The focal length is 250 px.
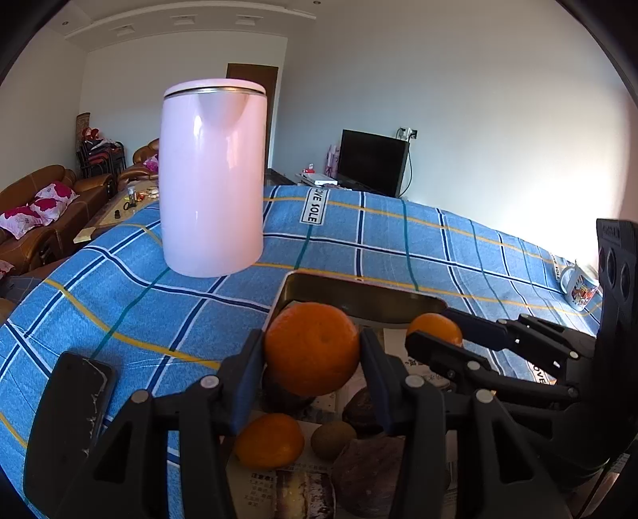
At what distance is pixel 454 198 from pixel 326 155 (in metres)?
1.67

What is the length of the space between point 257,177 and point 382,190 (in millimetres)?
1588

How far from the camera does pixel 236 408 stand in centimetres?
6.8

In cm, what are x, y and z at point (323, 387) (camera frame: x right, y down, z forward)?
(0.5, 5.0, 10.0)

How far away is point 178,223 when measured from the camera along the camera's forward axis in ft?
0.76

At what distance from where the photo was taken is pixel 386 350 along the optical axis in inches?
8.03

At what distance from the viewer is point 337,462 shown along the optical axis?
9.9 centimetres

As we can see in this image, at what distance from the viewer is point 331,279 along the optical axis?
0.704ft

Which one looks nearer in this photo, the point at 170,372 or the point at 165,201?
the point at 170,372

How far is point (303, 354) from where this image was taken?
0.10 metres

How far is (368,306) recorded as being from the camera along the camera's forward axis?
224 mm

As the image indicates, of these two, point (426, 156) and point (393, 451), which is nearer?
point (393, 451)

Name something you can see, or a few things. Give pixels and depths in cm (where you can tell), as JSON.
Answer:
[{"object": "printed mug", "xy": [578, 286]}, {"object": "black phone", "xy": [68, 423]}, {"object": "blue checked tablecloth", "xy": [160, 308], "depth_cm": 20.7}, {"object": "kiwi", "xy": [333, 439], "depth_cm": 11.5}, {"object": "metal tin tray", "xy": [359, 298], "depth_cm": 22.1}, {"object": "tall pink kettle", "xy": [213, 176], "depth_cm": 21.4}]

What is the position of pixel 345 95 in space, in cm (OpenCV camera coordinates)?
(34.7, -182.9, 200.5)

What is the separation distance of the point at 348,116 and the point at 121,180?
9.381 feet

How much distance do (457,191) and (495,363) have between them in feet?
4.71

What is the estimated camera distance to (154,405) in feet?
0.20

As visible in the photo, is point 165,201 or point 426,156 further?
point 426,156
